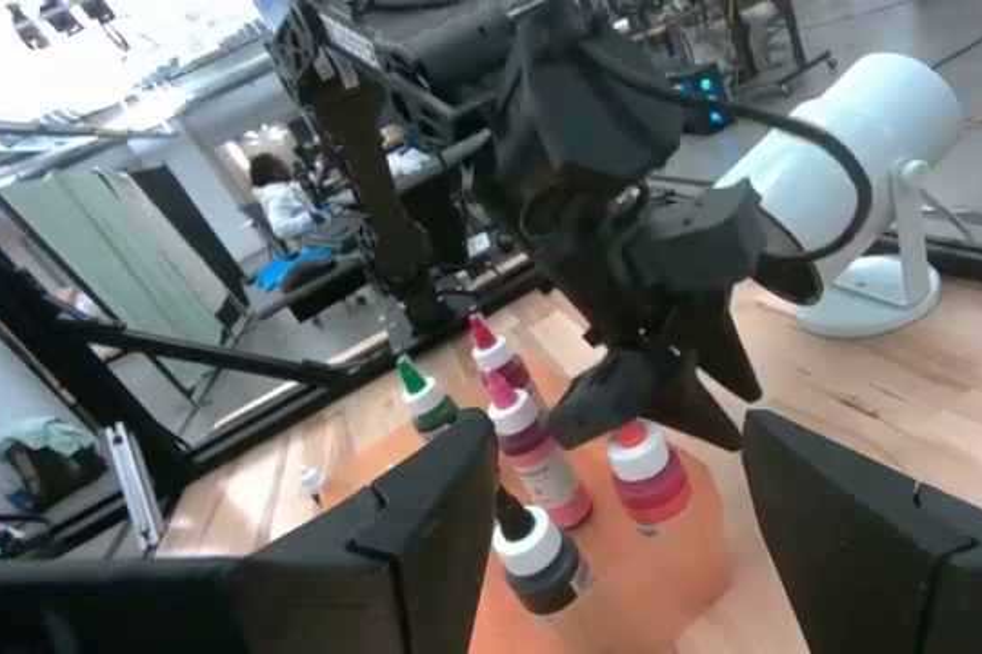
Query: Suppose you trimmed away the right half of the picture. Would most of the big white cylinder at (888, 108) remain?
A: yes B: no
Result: B
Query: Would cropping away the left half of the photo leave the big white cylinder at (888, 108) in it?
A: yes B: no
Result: A
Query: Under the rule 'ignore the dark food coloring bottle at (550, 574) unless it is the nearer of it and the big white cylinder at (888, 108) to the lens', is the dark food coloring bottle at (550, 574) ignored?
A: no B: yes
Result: A
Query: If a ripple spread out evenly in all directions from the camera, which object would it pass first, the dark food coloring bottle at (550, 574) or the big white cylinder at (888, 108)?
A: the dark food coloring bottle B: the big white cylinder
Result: A
